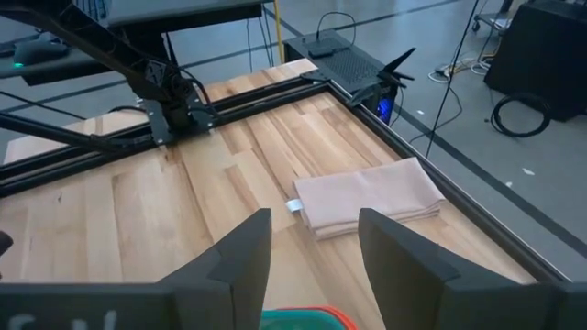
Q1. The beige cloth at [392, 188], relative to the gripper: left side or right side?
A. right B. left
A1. A.

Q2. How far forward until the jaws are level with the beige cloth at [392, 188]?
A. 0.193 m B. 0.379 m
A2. B.

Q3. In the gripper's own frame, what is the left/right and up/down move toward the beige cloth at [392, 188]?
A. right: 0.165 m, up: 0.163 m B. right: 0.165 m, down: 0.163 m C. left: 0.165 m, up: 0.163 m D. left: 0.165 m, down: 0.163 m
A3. B.

